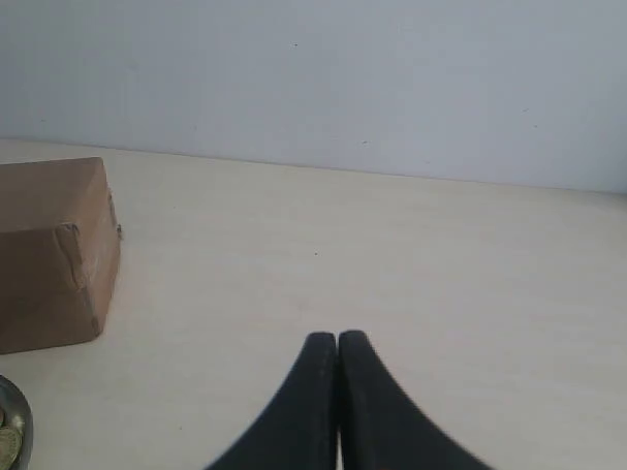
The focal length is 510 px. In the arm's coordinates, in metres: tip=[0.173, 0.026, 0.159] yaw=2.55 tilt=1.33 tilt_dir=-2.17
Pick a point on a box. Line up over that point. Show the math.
Box: pixel (52, 253)
Spot straight below the gripper: below the picture
Error right in the picture: about -0.190 m
Error up in the picture: about 0.209 m
Picture right, in the arm's axes = (cos(yaw), sin(yaw)) = (cos(2.55), sin(2.55)) = (-0.830, 0.558)
Picture up, in the arm's axes = (-sin(yaw), cos(yaw)) = (-0.558, -0.830)
Move = error right * picture right + error up * picture up = -0.190 * (-0.830, 0.558) + 0.209 * (-0.558, -0.830) = (0.041, -0.279) m
Target = tip + move = (0.173, 0.026) + (0.041, -0.279) = (0.214, -0.253) m
Length of the move = sqrt(0.041^2 + (-0.279)^2) = 0.282 m
Lined up before moving (within 0.02 m)? 0.282 >= 0.02, so no
